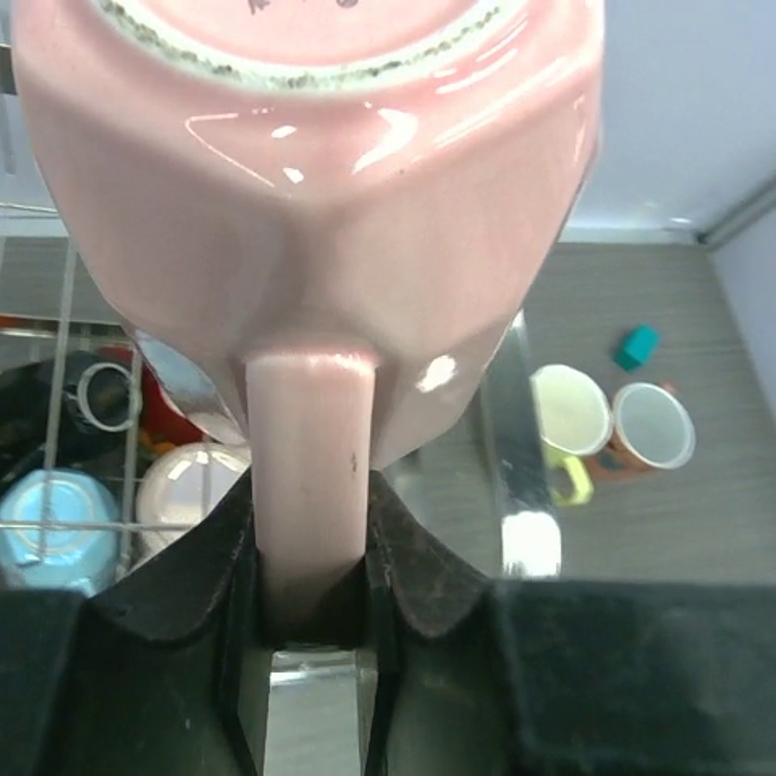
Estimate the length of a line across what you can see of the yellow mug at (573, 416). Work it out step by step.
Actual span ≈ 11.9 cm
Edges: (565, 365), (588, 499)
Span in the image = sqrt((588 - 565)^2 + (499 - 365)^2) = 136 px
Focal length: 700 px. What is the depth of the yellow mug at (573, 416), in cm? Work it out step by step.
Depth = focal length * actual span / span in the image = 700 * 11.9 / 136 = 61.2 cm
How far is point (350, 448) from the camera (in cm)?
9.8
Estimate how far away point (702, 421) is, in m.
0.79
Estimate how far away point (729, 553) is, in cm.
73.3
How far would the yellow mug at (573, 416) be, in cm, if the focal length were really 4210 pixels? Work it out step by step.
Depth = focal length * actual span / span in the image = 4210 * 11.9 / 136 = 368.4 cm
